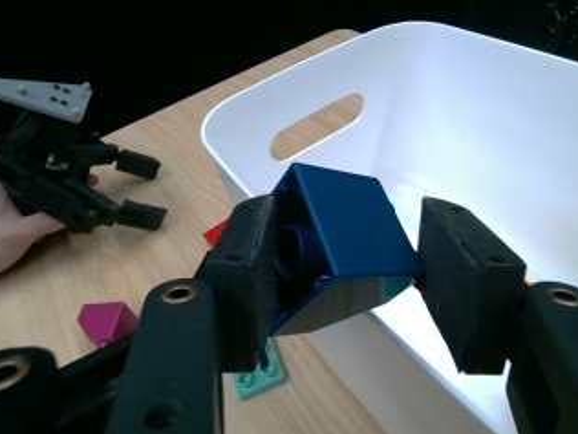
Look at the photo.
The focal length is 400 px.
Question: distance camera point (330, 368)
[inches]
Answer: It's roughly 10.4 inches from the lens.

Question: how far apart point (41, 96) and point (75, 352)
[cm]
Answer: The distance is about 19.4 centimeters.

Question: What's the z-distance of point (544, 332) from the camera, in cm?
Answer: I'd say 6.0 centimeters.

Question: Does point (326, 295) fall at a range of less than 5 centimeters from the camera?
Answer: Nope

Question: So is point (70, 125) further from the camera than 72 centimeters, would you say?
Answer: Nope

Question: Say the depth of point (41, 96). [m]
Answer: 0.307 meters or so.

